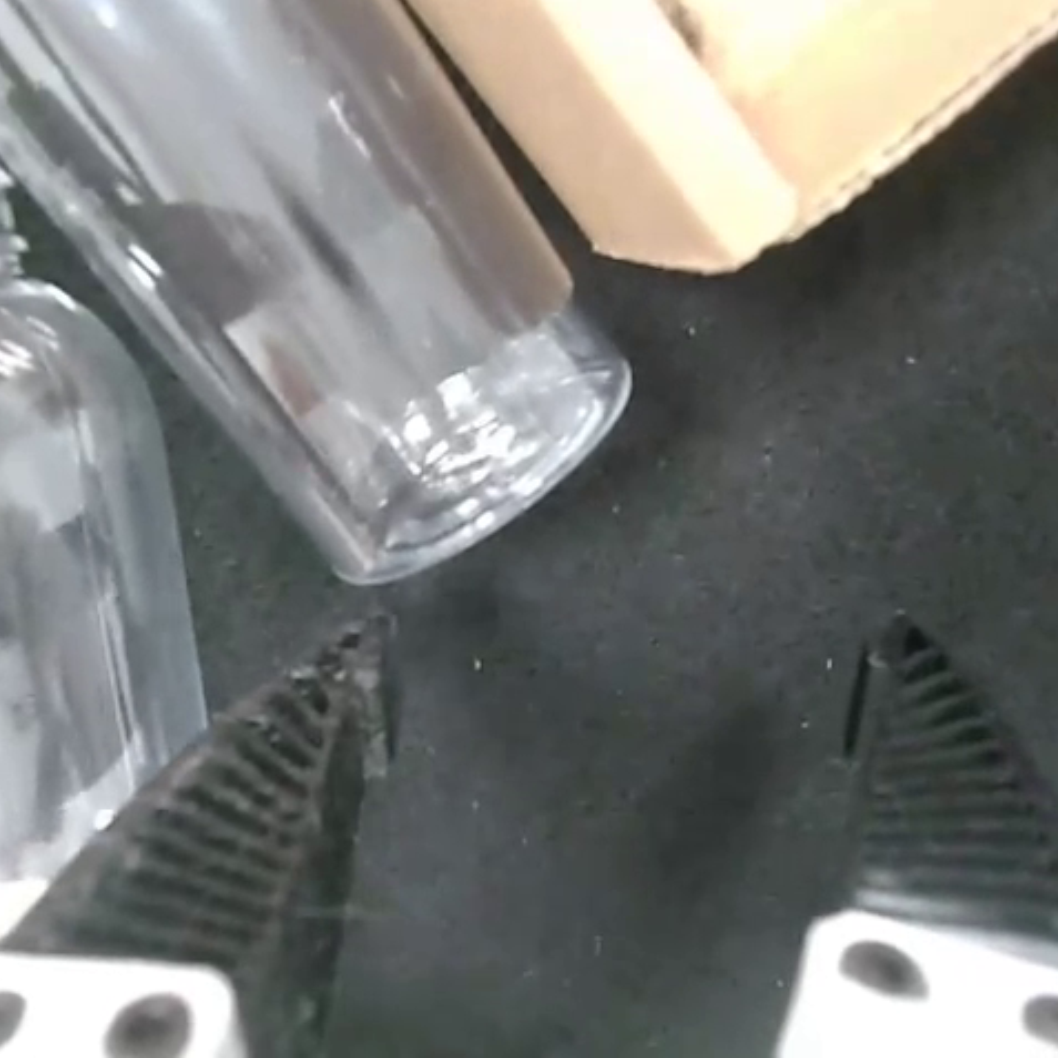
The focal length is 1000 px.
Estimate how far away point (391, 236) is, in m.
0.10
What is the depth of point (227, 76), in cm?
9.1
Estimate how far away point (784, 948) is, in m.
0.17
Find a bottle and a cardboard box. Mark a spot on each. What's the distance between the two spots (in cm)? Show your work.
Bottle: pixel (267, 165), depth ≈ 9.3 cm
Cardboard box: pixel (699, 125), depth ≈ 7.7 cm
Offset in the image plane ≈ 3.7 cm
Depth offset = 9.3 - 7.7 = 1.6 cm
Straight-line distance = sqrt(offset in the image plane^2 + depth offset^2) = sqrt(3.7^2 + 1.6^2) = 4.0 cm
